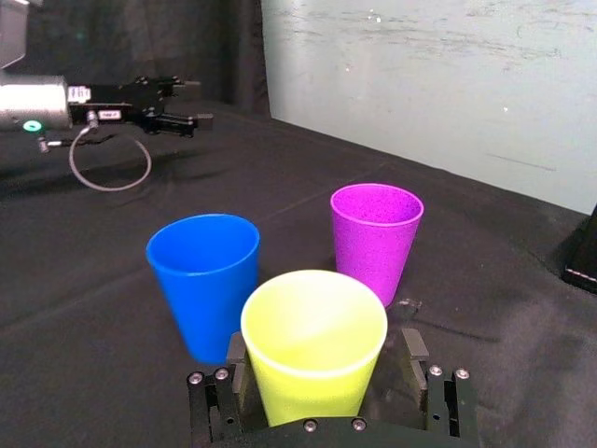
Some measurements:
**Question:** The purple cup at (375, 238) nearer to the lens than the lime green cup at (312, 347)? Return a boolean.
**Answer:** False

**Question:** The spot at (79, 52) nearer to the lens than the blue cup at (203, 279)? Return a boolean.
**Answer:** False

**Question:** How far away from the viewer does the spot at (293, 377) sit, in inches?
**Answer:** 5.8

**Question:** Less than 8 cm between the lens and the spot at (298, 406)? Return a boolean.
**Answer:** False

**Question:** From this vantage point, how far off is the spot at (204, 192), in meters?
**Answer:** 0.457

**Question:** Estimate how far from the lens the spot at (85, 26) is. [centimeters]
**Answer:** 70.9

